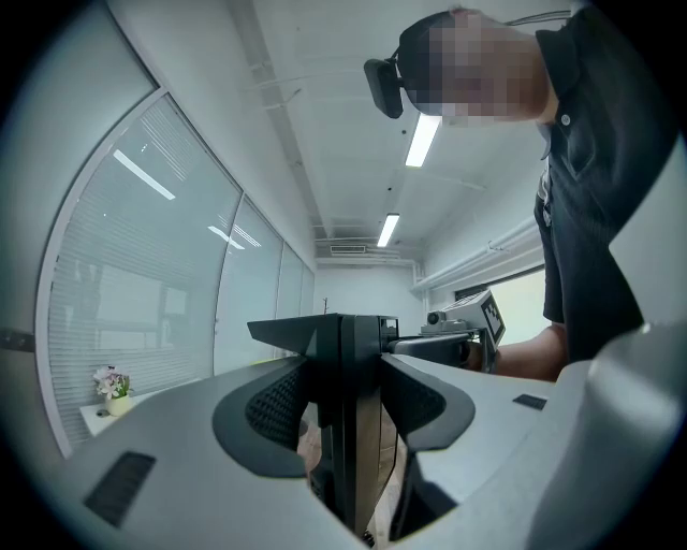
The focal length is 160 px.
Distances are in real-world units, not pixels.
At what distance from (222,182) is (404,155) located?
2.230m

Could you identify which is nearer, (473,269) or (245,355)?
(245,355)

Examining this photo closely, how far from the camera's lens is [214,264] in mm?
1042

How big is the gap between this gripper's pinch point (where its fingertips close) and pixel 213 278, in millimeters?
1359

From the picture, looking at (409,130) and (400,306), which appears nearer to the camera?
(409,130)

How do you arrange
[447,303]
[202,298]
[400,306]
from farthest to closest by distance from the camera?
[400,306]
[447,303]
[202,298]

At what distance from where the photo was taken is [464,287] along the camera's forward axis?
2.771m

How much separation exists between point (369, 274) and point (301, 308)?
6.814 feet

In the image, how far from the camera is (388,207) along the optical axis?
9.896 feet

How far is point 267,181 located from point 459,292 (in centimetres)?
394.7

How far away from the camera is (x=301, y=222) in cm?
297.8

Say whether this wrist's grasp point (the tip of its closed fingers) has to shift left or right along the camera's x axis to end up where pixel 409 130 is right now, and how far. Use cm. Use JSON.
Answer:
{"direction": "right", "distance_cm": 80.2}

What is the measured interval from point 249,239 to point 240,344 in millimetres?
1030

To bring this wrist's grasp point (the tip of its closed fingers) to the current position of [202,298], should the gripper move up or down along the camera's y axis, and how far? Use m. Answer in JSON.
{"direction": "down", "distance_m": 0.107}

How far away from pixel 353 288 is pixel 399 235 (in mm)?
1742

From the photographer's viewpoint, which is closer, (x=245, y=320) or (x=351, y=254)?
(x=245, y=320)

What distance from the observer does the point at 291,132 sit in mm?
1712

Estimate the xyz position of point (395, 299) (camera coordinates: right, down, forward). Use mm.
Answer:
(1329, 615, 4059)

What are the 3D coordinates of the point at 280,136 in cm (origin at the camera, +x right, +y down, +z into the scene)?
(-87.5, -191.6, 175.3)

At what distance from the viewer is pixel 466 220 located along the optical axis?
94.46 inches

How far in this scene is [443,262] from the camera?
3.094 metres

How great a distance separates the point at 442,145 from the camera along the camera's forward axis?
5.209ft

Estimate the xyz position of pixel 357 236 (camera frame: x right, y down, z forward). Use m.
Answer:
(0.354, -0.988, 4.068)

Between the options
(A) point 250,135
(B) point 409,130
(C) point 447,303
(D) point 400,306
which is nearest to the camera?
(A) point 250,135

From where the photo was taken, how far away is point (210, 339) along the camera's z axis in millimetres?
964

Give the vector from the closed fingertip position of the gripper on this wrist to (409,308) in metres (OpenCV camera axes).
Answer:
(1.677, 0.810, 3.860)

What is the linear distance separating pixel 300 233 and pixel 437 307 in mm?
3482
